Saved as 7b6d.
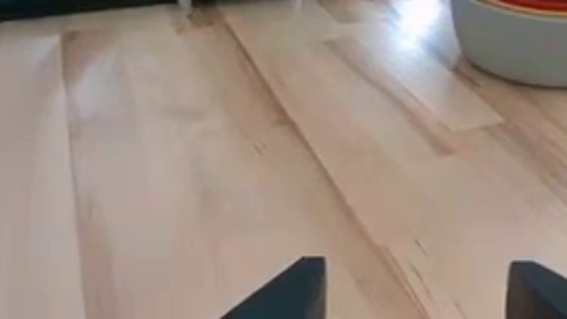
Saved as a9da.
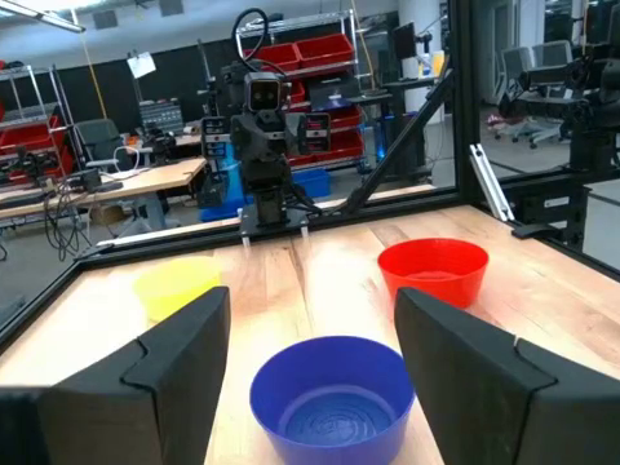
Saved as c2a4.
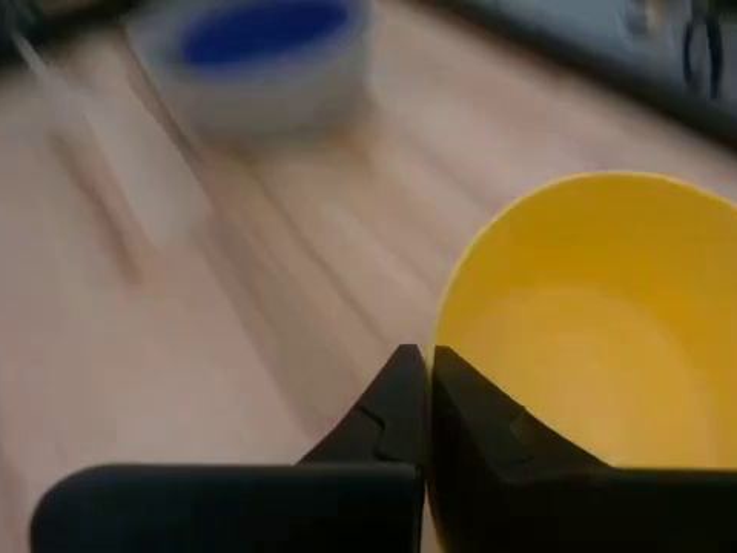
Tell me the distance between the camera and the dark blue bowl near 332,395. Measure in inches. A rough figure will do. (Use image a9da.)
Roughly 14 in.
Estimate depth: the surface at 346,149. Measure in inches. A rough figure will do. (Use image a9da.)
I'd say 176 in.
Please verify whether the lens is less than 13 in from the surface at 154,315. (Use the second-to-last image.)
Nope.
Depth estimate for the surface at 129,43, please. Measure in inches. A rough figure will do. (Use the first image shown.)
Maybe 23 in.
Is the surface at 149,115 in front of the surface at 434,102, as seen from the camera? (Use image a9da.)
Nope.
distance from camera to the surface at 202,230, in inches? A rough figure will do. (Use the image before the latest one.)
The surface at 202,230 sits about 32 in away.
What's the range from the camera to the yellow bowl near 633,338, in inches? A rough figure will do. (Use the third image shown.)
Around 6 in.
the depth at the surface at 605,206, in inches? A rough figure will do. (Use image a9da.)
134 in or so.
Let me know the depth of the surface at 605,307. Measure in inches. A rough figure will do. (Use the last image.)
Close to 6 in.
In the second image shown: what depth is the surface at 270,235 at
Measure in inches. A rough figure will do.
That's 30 in.
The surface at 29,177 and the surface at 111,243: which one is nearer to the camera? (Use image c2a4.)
The surface at 111,243 is nearer the lens.
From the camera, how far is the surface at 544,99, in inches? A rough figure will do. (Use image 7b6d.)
Looks like 19 in.
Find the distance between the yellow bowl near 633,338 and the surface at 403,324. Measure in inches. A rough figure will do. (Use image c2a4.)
Somewhere around 4 in.
